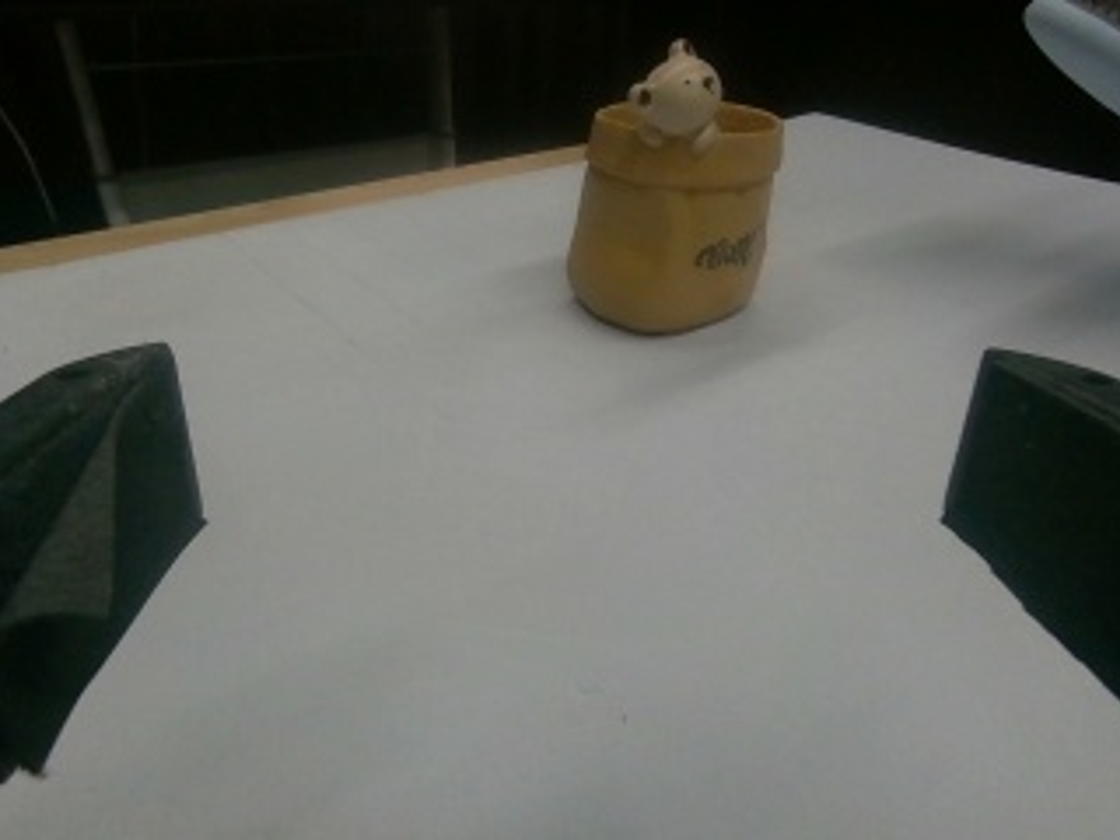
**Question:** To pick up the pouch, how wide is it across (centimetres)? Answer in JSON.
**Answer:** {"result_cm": 7.3}

